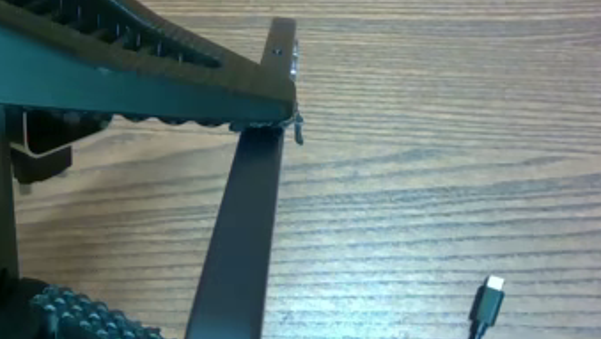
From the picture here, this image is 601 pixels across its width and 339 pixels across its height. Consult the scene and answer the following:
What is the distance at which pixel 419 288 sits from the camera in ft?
1.06

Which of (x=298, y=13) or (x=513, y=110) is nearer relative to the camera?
(x=513, y=110)

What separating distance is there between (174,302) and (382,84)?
18.6 centimetres

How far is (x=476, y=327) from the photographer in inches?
12.39

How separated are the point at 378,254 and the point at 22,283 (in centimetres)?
21.1

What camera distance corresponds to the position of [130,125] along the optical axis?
35.7 cm

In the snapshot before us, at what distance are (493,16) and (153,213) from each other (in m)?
0.25

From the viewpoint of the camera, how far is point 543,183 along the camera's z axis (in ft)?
1.16

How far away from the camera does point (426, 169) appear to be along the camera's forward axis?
35.4cm

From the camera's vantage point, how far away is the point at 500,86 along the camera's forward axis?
380mm

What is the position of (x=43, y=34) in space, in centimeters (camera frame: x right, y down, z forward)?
(-3.9, -2.0, 8.3)

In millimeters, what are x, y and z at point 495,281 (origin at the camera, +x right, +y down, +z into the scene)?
(104, 61, 326)

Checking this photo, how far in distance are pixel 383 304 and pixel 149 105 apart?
25.3 cm

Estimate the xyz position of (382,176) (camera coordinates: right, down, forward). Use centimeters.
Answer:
(4.7, 0.5, 35.1)

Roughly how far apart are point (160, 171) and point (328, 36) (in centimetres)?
14.3

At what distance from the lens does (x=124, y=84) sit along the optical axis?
8.9cm

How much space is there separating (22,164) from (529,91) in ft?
1.01

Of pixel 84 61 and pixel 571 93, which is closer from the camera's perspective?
pixel 84 61

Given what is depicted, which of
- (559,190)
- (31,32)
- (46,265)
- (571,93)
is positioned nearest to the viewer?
(31,32)

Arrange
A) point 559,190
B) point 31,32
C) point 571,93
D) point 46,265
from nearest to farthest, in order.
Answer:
point 31,32
point 46,265
point 559,190
point 571,93

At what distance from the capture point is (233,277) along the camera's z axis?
0.08 metres

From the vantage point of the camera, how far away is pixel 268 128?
107 millimetres

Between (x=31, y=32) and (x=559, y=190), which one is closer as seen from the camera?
(x=31, y=32)
